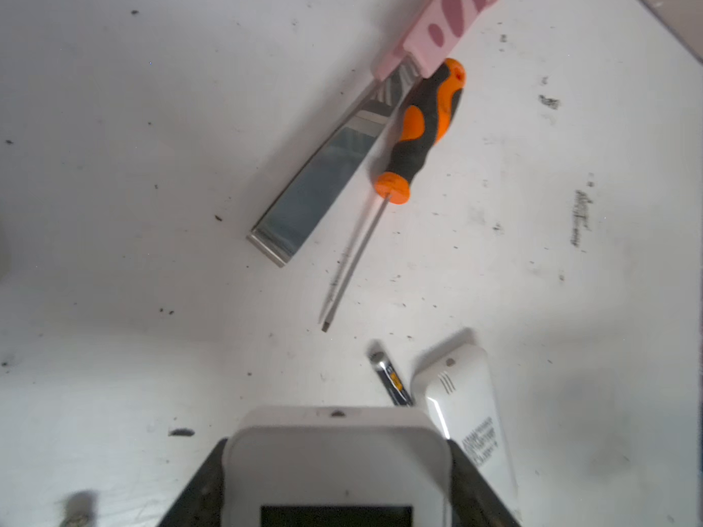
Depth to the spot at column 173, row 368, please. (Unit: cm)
13.5
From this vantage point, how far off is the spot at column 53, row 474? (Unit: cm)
11.5
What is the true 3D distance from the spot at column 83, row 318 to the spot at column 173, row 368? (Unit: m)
0.036
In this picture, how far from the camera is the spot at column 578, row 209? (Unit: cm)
29.5
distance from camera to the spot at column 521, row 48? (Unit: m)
0.256
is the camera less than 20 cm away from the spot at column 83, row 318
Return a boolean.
True
